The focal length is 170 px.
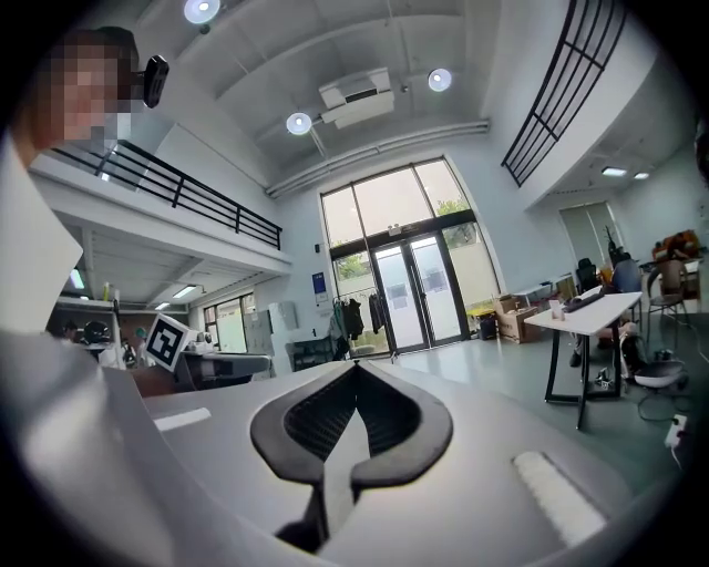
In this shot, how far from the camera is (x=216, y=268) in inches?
116.03

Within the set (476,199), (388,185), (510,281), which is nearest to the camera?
(510,281)

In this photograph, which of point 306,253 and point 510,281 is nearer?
point 510,281

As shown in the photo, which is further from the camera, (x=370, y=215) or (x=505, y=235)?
(x=370, y=215)

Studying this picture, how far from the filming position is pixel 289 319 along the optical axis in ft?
11.53

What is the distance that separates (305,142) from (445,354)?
19.442ft

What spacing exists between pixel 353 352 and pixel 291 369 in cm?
136.2

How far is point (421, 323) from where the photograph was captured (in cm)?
325.5

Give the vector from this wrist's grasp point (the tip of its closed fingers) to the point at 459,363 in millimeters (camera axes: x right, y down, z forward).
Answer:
(1521, 1204, 2020)

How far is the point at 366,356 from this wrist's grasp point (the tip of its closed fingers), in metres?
3.71

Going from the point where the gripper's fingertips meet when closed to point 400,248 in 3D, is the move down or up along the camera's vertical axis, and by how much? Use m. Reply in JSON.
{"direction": "up", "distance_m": 0.738}

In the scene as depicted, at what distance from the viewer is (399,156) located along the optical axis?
349.8 centimetres

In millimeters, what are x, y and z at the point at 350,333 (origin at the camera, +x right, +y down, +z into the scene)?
(-139, 1024, 3076)

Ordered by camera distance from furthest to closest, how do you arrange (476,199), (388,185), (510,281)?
1. (388,185)
2. (476,199)
3. (510,281)

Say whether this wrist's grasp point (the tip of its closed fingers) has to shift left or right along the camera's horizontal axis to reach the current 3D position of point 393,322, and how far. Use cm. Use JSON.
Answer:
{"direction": "right", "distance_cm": 76.0}

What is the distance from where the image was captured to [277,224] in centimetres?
412.0

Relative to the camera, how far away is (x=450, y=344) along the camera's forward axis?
3045 mm

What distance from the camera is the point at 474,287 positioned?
3.03 metres

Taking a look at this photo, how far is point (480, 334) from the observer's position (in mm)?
2719

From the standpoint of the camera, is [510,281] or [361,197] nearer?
[510,281]

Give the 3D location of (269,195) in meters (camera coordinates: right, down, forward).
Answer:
(-2.384, -2.288, 3.933)

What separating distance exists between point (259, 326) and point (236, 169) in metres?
3.63

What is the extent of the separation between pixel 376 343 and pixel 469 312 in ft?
6.71

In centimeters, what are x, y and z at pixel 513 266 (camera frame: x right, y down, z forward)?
(304.4, -26.7, 257.0)

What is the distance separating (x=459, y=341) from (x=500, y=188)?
136.29 inches

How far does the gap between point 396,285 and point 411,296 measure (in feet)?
1.31

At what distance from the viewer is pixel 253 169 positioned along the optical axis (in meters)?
3.32
